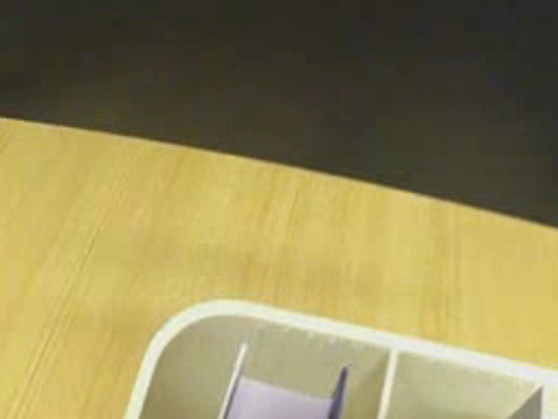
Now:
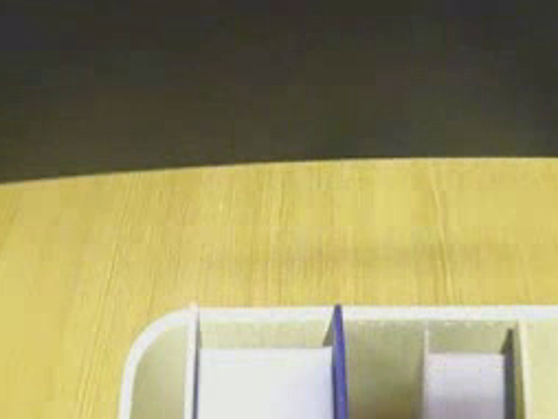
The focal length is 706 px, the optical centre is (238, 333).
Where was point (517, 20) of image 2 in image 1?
out of view
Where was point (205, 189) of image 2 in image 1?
[211, 175]
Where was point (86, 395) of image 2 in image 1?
[33, 365]
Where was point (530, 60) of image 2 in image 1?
out of view
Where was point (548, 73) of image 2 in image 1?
out of view
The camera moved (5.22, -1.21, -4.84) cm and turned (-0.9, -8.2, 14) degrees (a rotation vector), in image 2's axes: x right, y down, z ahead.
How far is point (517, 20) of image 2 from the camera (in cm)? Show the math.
Match in image 1: out of view, so can't triangulate
Depth by eye ~ 41.6 cm
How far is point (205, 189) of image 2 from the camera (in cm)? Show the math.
Match in image 1: (211, 175)
Lens distortion: too large to triangulate
Depth by eye ~ 61.7 cm
